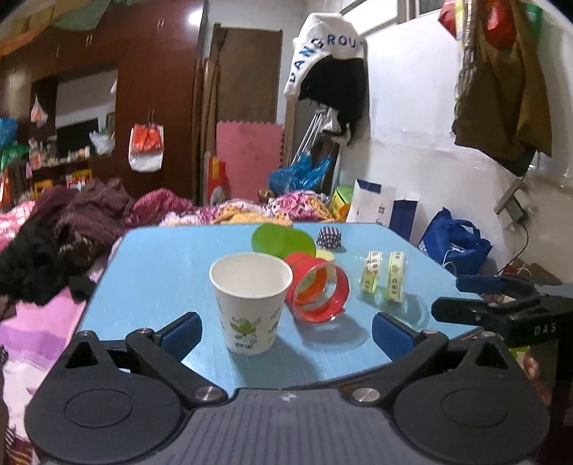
**Depth check: is the surface at (211, 65) in front of the surface at (283, 395) from the camera's point of view? (Y/N)**
N.

**Say whether the blue table located at (161, 265) is located less than 0.6 m from the camera that shot this. (Y/N)**
Y.

**Find the depth of the surface at (142, 191). [metres]**
About 2.09 m.

**Range to the white paper cup located at (250, 302), in metres?**
About 0.19 m.

**In this picture, how far from the camera is the surface at (215, 101), in metres?**
About 2.23 m.

